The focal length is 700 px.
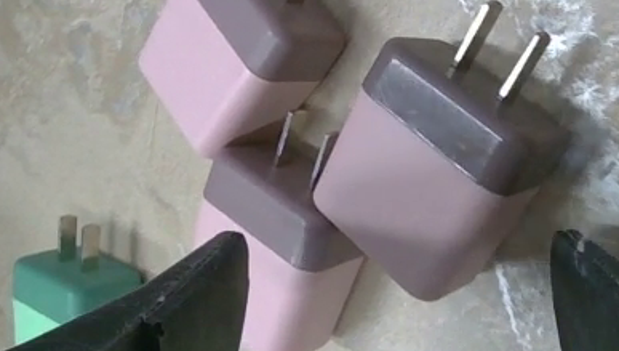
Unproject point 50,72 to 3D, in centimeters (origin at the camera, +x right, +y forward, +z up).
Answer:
(-9.6, 27.5, 3.8)

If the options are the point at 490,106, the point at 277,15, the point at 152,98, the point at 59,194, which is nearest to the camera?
the point at 490,106

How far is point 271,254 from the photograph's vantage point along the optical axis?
173 millimetres

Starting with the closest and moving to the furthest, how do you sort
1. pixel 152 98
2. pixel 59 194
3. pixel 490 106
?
pixel 490 106 → pixel 152 98 → pixel 59 194

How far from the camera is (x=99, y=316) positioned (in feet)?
0.33

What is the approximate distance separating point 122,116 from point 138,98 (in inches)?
0.44

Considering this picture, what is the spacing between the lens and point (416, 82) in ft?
0.46

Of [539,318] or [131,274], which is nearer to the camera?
[539,318]

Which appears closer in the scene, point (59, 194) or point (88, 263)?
point (88, 263)

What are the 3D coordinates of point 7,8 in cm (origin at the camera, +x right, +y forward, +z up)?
(-11.7, 29.0, 6.6)

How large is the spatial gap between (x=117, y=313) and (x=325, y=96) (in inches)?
4.00

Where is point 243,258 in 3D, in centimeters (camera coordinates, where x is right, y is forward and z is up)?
(-1.3, 14.6, -1.7)

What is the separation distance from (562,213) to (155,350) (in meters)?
0.10

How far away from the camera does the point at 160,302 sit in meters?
0.10

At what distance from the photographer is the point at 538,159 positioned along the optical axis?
0.14 metres

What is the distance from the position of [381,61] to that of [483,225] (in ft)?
0.13

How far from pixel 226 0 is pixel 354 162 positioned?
5.4 centimetres

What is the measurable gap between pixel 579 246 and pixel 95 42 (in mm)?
190

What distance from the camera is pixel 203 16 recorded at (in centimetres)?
17.9

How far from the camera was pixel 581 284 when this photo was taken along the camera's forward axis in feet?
0.38

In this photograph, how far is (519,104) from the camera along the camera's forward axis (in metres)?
0.14

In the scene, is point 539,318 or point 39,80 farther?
point 39,80

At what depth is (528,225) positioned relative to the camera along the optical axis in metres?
0.16
